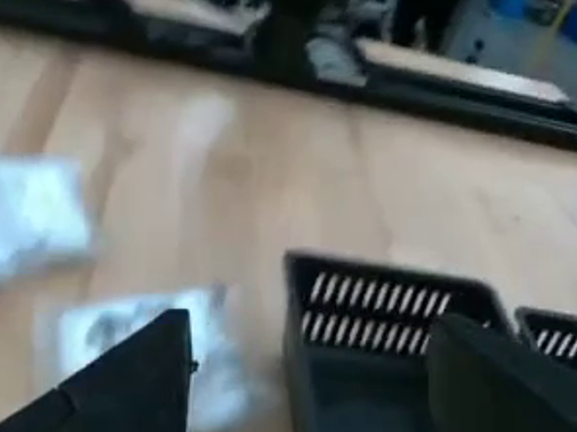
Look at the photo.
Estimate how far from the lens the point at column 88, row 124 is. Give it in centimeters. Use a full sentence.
The z-distance from the camera to the point at column 88, row 124 is 45.1 centimeters.
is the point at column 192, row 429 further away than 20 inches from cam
No
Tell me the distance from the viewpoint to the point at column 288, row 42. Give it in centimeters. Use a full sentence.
The distance from the camera to the point at column 288, row 42 is 57.0 centimeters.
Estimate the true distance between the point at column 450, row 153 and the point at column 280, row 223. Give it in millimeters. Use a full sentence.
Measured in 3D, the distance from the point at column 450, row 153 to the point at column 280, row 223 is 228 millimeters.
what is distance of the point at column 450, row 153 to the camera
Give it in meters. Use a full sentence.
The estimated depth of the point at column 450, row 153 from the camera is 0.580 meters.
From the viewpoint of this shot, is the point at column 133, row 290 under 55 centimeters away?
Yes
